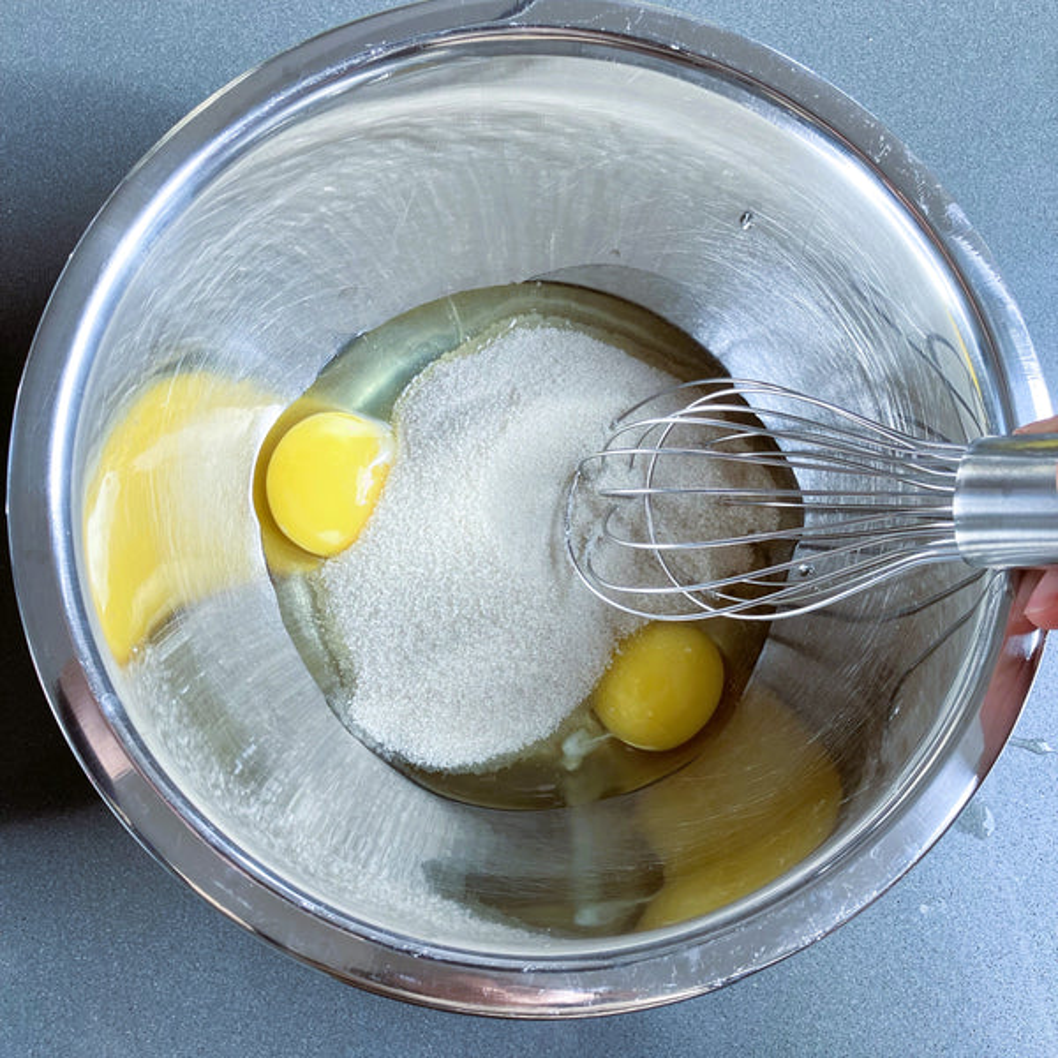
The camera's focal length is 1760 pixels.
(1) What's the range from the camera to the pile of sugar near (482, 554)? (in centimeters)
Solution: ~46.4 cm
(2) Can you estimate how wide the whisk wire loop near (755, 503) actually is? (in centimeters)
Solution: ~6.3 cm
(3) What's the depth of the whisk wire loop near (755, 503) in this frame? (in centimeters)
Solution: ~45.1 cm
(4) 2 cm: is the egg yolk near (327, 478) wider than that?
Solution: Yep
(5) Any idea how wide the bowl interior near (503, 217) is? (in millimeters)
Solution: ~222 mm
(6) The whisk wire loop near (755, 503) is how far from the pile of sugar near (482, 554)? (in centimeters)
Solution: ~7.3 cm
